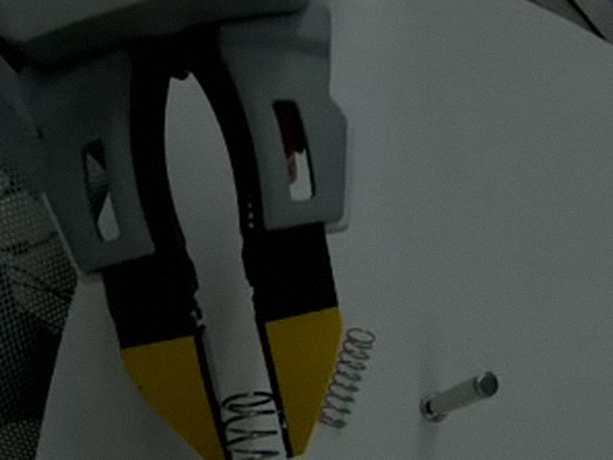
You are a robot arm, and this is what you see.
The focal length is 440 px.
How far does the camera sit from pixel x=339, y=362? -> The image puts pixel x=339, y=362 at a depth of 0.219m.
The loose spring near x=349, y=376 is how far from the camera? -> The range from the camera to the loose spring near x=349, y=376 is 0.216m.
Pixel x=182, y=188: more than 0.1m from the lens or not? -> Yes
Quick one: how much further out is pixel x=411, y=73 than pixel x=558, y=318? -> The range offset of pixel x=411, y=73 beyond pixel x=558, y=318 is 0.117m.
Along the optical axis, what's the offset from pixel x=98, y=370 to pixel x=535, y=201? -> Taking pixel x=98, y=370 as the reference, pixel x=535, y=201 is farther away by 0.116m.
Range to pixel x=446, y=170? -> The distance between the lens and pixel x=446, y=170 is 0.313m.
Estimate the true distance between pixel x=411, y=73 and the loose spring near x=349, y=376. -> The estimated distance from the loose spring near x=349, y=376 to pixel x=411, y=73 is 0.284m.
